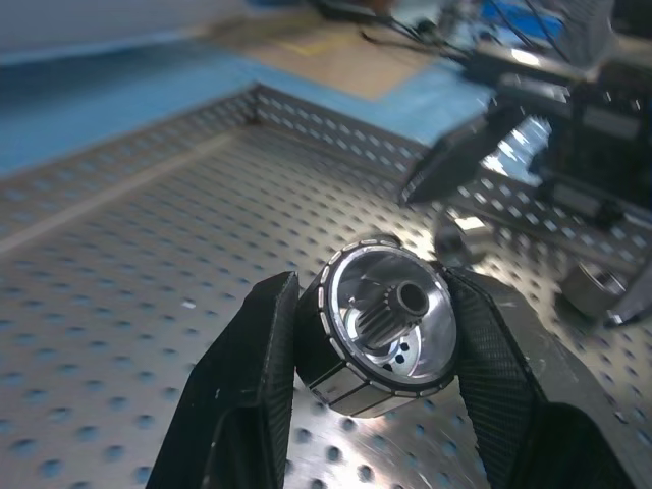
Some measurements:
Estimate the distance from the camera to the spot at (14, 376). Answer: 16.9 cm.
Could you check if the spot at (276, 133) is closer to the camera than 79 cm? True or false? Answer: True.
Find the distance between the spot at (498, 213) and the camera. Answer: 33.0 cm.
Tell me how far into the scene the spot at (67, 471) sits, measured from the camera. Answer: 14.6 cm.
